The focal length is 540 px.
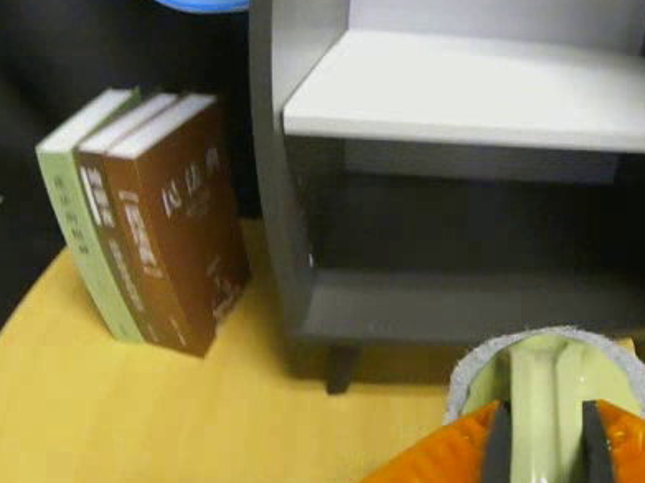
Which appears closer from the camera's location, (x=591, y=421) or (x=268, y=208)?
(x=591, y=421)

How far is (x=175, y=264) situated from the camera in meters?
0.52

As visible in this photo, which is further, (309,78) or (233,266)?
(233,266)

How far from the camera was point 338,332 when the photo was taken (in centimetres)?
42.8

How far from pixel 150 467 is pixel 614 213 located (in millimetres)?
587

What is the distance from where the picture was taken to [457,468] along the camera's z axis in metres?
0.10

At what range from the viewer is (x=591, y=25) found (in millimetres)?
500

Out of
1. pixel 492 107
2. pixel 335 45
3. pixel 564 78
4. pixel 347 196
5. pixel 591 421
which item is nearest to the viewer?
pixel 591 421

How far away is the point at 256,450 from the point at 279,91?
360 mm

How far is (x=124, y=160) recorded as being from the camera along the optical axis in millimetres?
440

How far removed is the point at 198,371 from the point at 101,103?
0.34 meters

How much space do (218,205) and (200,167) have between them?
61mm

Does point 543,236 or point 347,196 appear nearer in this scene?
point 543,236

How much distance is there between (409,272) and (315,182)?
0.13 meters

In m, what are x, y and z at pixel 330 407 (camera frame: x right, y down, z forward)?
(-0.004, 0.185, 0.506)

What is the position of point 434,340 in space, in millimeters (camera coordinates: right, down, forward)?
(85, 91, 414)

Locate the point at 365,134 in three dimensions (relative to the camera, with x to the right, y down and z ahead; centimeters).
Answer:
(2.7, -7.9, 34.1)

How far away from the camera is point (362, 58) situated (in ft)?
1.48

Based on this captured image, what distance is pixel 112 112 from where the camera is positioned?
20.69 inches

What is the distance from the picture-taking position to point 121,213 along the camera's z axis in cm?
48.0

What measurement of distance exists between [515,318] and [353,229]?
0.20 meters

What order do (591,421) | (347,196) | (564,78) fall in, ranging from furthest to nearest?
1. (347,196)
2. (564,78)
3. (591,421)

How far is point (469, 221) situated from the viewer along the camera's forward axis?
1.754 feet
